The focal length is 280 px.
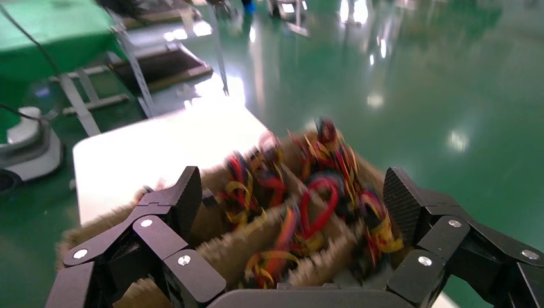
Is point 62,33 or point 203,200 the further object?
point 62,33

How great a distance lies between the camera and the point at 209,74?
1651 millimetres

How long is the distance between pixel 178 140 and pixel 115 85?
2106mm

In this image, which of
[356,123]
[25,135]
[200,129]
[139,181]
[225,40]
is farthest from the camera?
[225,40]

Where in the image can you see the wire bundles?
[308, 212]

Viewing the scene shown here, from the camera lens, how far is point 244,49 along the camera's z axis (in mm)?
3064

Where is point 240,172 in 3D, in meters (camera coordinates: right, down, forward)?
(-0.044, 0.020, 0.373)

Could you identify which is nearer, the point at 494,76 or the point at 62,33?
the point at 62,33

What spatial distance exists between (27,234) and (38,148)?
46.9 cm

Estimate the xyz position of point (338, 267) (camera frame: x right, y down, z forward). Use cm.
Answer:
(8.7, 15.0, 37.8)

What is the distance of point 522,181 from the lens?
58.01 inches

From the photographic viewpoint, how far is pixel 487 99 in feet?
6.749

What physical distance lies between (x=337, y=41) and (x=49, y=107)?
109.50 inches

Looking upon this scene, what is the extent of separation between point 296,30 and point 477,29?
203.0cm

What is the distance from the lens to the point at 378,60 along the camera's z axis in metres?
2.634

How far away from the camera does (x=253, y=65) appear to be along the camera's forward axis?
8.985ft

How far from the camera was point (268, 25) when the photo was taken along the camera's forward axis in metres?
3.606

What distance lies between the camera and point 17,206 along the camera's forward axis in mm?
1540
